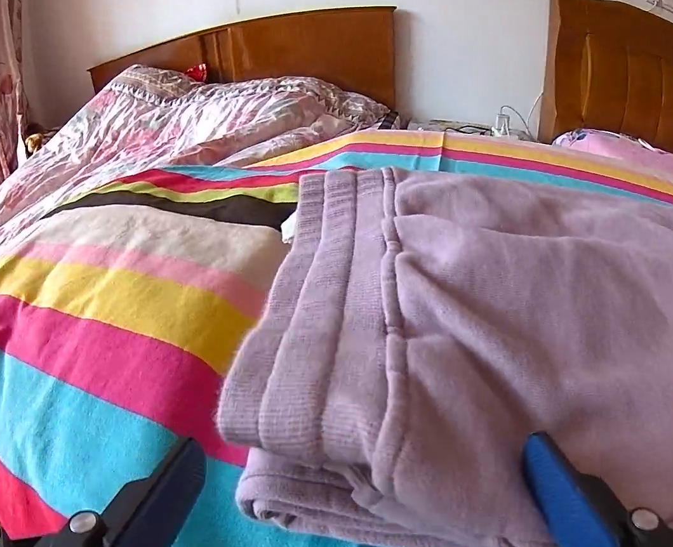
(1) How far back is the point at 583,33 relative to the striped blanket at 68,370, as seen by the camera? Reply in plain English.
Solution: The difference in camera distance, the point at 583,33 minus the striped blanket at 68,370, is 0.889 metres.
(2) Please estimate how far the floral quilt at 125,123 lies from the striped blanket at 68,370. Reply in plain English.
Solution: The vector from the floral quilt at 125,123 to the striped blanket at 68,370 has a length of 1.474 metres.
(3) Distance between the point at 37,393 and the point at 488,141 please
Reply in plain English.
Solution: The Euclidean distance from the point at 37,393 to the point at 488,141 measures 0.567 metres.
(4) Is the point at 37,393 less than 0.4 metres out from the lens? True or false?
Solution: True.
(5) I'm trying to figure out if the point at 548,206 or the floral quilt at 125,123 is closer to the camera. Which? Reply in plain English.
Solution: For the point at 548,206 versus the floral quilt at 125,123, closer to the camera is the point at 548,206.
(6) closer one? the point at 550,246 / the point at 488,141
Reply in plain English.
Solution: Comparing how far the point at 550,246 and the point at 488,141 are from the camera, the nearer is the point at 550,246.
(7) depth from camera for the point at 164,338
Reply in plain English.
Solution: The estimated depth of the point at 164,338 from the camera is 0.203 metres.
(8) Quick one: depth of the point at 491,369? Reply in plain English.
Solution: From the viewpoint of this photo, the point at 491,369 is 0.126 metres away.
